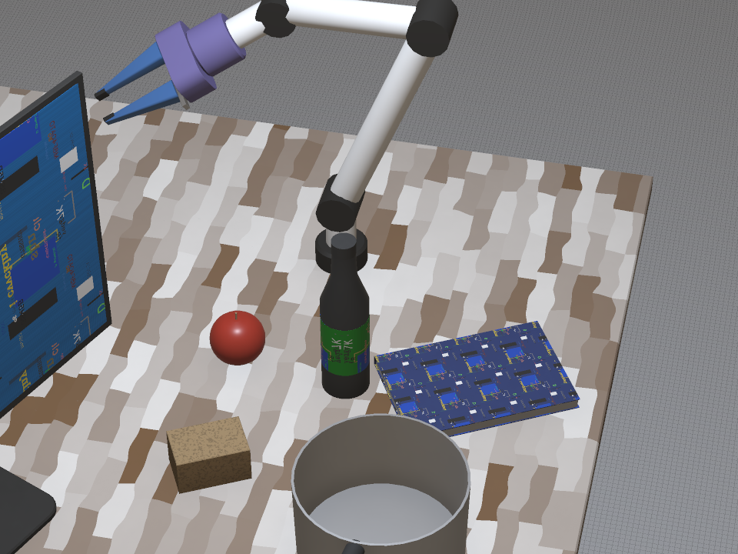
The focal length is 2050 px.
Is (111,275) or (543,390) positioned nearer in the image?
(543,390)

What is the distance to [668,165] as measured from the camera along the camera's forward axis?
406.1cm

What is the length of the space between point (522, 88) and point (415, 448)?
199.7cm

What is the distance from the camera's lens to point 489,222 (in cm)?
278.3

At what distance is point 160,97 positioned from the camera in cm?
261.0

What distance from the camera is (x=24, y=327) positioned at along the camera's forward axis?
2.327 meters

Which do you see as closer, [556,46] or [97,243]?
[97,243]

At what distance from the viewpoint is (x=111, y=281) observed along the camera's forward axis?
2.696 metres

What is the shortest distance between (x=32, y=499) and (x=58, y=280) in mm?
263

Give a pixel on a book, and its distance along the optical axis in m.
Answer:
[478,380], 2.531 m

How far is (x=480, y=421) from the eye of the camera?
2.478 metres

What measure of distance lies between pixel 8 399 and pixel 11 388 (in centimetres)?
1.4

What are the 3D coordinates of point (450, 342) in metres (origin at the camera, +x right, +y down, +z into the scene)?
(0.103, 0.083, 2.583)

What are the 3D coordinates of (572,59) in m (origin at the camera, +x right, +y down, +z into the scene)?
(0.431, -0.460, 4.332)

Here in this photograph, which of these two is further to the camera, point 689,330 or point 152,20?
point 152,20

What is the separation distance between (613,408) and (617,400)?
2.3 centimetres

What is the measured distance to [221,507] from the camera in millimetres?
2395

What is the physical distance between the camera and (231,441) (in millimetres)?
2407

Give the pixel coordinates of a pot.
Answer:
(380, 488)
